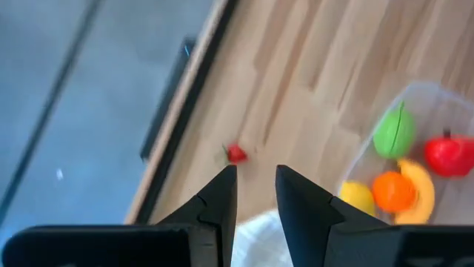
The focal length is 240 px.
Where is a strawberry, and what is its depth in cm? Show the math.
Pixel: (235, 153)
Edge pixels: (232, 144), (239, 163)
Size in the image = √((239 − 232)² + (163 − 144)²) = 20 px
Actual size ≈ 3.4 cm
Distance from the camera = focal length × actual size ÷ size in the image = 240 × 3.4 ÷ 20 = 40.8 cm
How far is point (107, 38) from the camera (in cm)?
157.6
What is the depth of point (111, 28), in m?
1.579
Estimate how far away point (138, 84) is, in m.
1.471
